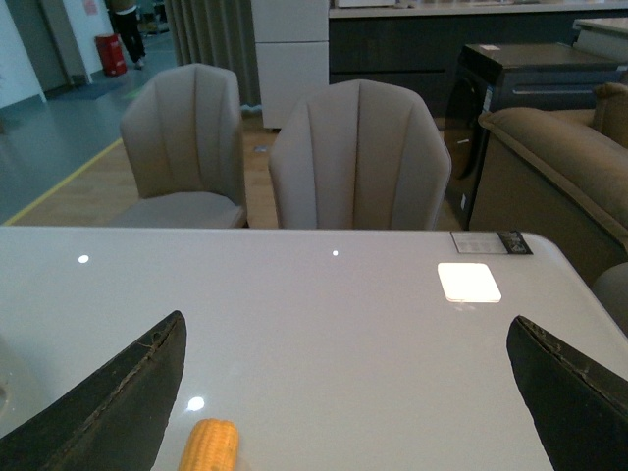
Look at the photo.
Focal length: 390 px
Prompt: Could you estimate how far the surface at (428, 123) is from the camera, in mm? Tell me briefly.
Response: Estimated at 971 mm.

Prompt: Which is nearer to the camera, would you say: the surface at (595, 427) or the surface at (312, 128)? Tell me briefly.
Response: Looks like the surface at (595, 427).

Prompt: distance camera the surface at (251, 327)
(Unit: mm) Tell me briefly.
Response: Close to 599 mm.

